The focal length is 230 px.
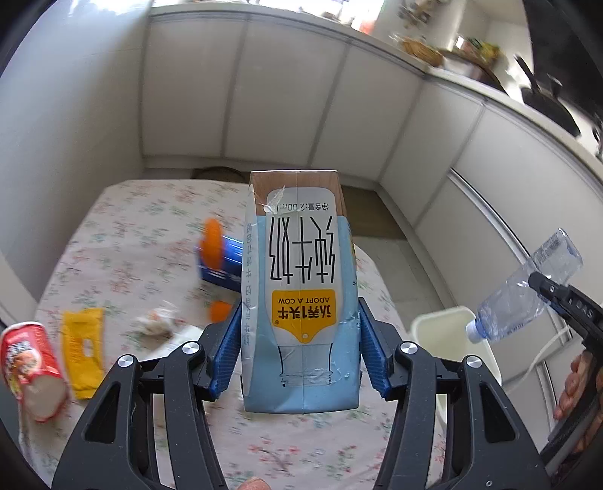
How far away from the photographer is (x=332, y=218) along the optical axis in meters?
0.11

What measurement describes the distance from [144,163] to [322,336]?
1156 mm

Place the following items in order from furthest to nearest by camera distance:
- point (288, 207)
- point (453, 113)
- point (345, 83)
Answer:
point (345, 83)
point (453, 113)
point (288, 207)

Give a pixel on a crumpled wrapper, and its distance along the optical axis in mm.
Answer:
[156,320], 232 mm

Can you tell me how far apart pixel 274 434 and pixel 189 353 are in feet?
0.71

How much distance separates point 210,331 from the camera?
0.09 m

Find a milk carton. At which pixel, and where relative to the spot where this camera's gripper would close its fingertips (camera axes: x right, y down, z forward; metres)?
(301, 301), offset (0.000, -0.012, -0.035)

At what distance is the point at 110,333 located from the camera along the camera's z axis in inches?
8.42

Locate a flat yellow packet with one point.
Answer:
[83,352]

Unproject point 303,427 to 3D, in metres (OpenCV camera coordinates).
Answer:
(0.002, 0.211, 0.211)

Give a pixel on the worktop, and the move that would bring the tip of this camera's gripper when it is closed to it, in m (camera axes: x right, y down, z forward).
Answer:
(124,241), offset (-0.298, -0.044, 0.179)

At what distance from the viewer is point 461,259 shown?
668mm

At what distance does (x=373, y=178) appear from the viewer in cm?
115.8

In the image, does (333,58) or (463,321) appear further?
(333,58)

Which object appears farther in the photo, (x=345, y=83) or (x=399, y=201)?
(x=399, y=201)

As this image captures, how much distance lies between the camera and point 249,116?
2.689 feet

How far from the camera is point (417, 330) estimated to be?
37.2 cm

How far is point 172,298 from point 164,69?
877 mm

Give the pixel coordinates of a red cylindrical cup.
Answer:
(28,371)

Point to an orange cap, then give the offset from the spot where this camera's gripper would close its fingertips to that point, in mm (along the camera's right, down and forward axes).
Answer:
(221, 259), offset (-98, -19, 140)

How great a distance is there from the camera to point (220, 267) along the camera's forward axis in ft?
0.89

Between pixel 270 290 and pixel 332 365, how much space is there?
4.1 cm

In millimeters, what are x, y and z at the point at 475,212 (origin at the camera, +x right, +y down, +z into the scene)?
(576, -116, 611)
